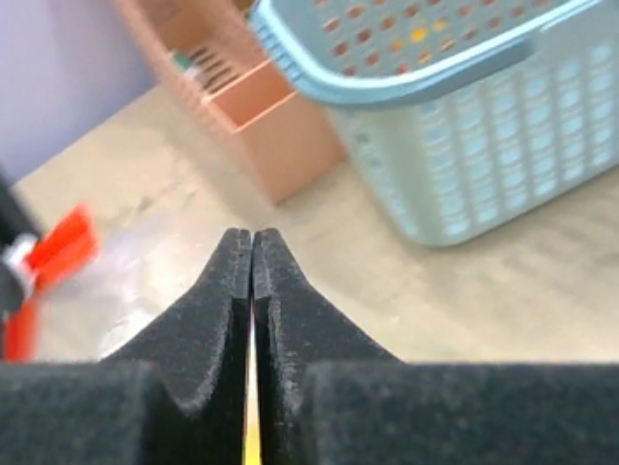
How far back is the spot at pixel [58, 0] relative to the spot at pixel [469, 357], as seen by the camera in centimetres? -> about 27.6 centimeters
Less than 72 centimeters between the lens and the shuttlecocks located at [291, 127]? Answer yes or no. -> shuttlecocks not found
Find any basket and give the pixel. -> [509, 107]
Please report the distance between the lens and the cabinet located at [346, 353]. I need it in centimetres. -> no cabinet in view
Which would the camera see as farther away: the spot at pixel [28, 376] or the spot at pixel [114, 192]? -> the spot at pixel [114, 192]
